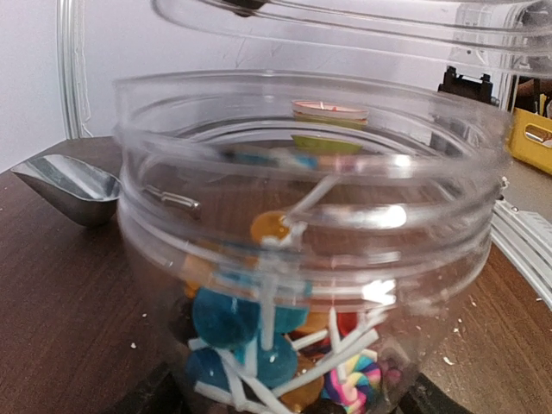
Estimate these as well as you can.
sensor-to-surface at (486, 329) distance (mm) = 138
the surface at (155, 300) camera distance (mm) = 153
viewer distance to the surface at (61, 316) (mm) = 130
